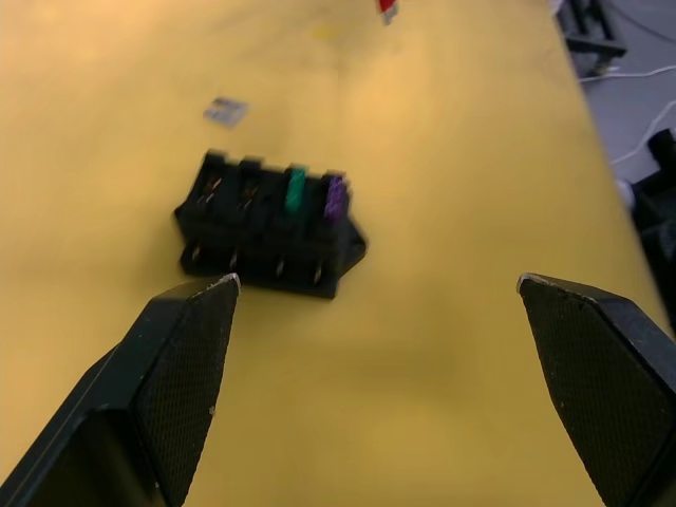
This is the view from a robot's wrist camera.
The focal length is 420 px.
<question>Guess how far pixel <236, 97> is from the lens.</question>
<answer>8.9 inches or so.</answer>
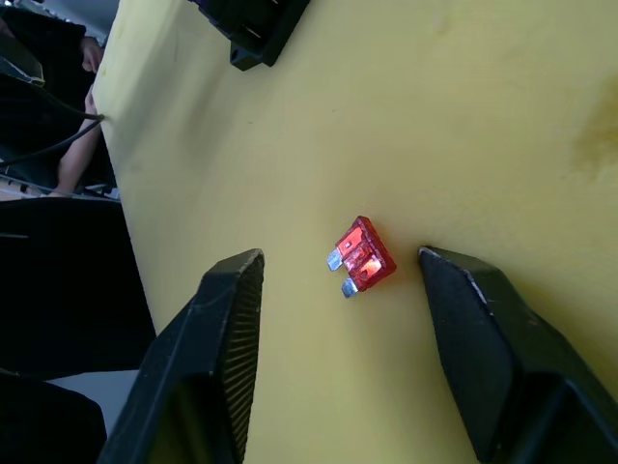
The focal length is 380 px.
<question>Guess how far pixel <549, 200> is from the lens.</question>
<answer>3.0 inches or so.</answer>
